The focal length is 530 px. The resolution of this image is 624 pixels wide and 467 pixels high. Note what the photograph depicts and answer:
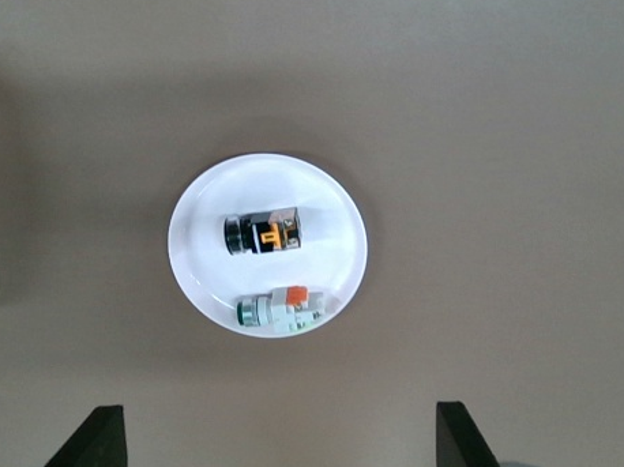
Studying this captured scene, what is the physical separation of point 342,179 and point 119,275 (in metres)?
0.240

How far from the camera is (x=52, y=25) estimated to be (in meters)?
0.439

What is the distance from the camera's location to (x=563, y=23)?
0.426 meters

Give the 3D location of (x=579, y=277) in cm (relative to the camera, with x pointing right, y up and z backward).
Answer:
(26.0, -4.2, -50.8)

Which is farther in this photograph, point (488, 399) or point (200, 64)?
point (488, 399)

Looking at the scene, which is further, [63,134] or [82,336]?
[82,336]

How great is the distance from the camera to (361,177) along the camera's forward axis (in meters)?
0.479

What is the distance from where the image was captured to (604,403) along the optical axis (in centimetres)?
56.1

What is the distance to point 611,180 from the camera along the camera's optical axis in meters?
0.472

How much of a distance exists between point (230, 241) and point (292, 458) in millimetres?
282

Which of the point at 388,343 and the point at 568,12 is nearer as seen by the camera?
the point at 568,12

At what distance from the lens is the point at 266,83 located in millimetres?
452

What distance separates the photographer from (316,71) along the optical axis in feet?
1.465

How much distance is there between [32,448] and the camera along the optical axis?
1.983 ft

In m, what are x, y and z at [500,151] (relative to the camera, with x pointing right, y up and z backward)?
(0.168, 0.073, -0.466)

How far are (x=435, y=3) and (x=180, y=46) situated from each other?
215 millimetres

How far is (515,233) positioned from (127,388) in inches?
16.98

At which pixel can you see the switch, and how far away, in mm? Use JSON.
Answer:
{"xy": [281, 308], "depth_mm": 492}
